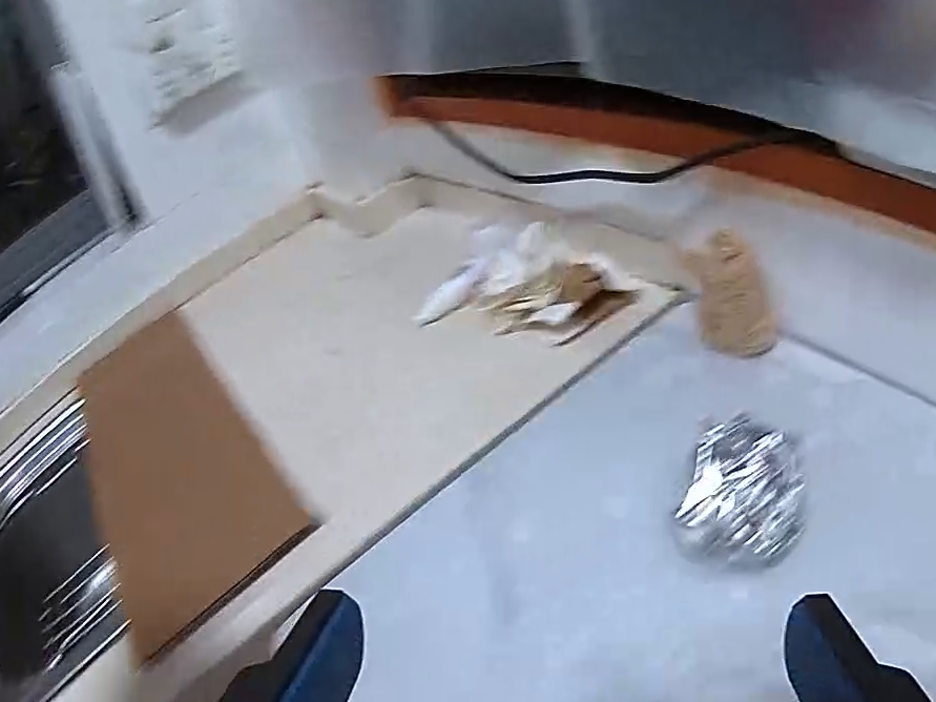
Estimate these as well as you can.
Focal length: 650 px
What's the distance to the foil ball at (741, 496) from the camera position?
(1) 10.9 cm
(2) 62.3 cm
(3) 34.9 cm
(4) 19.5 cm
3
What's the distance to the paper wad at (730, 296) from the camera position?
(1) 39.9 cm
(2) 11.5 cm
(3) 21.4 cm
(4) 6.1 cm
1
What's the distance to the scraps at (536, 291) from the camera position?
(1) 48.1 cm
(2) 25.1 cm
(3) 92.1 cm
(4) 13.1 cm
1
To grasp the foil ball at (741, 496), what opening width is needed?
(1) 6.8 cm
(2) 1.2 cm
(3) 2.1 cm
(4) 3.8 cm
1
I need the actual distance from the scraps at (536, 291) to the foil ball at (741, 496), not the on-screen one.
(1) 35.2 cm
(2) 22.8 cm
2
